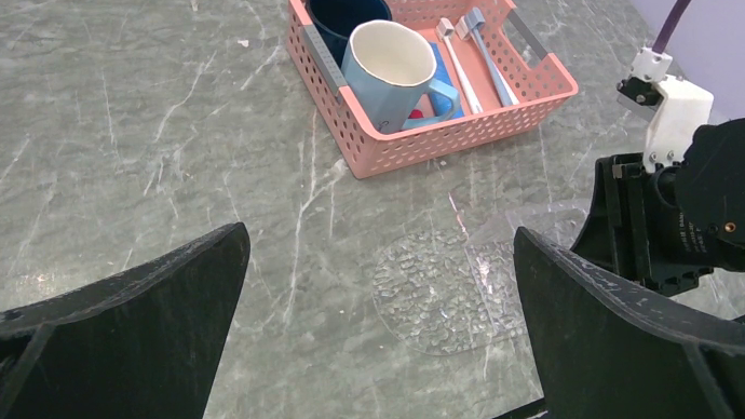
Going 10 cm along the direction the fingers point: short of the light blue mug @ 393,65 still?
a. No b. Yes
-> b
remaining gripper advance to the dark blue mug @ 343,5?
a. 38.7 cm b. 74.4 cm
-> a
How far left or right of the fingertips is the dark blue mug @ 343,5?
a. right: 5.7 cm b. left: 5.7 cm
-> b
